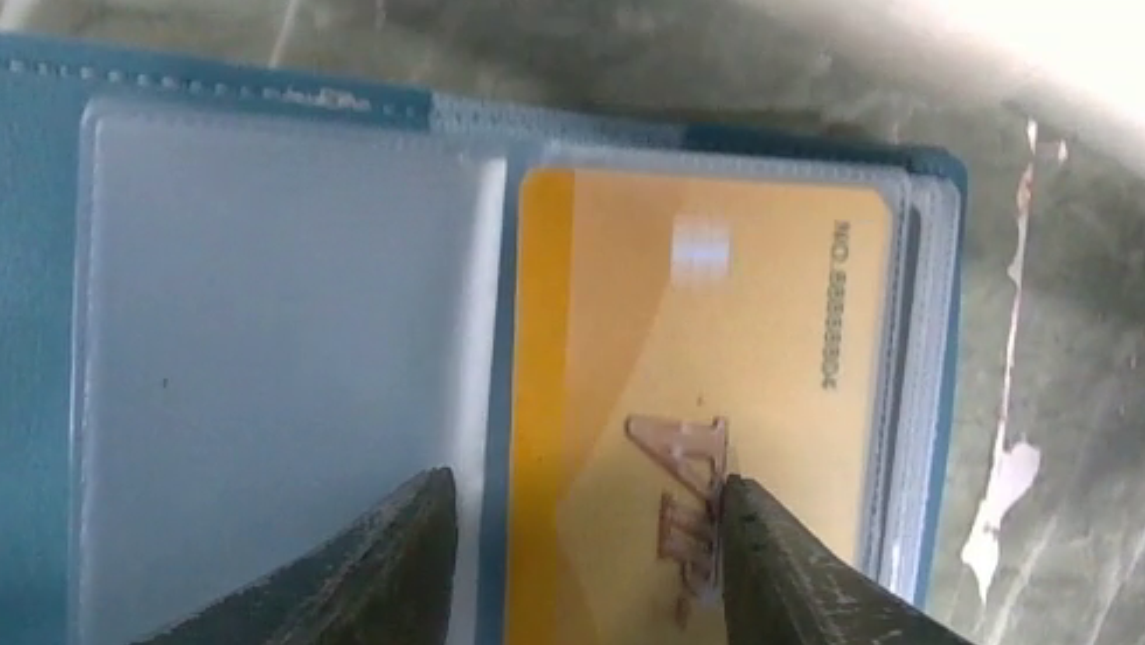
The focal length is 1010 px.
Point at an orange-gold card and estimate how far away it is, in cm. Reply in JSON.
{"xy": [695, 281], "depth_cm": 14.5}
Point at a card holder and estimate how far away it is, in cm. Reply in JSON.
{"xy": [227, 234], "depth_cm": 12.8}
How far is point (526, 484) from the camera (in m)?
0.145
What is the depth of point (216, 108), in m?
0.126
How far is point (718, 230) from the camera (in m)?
0.145
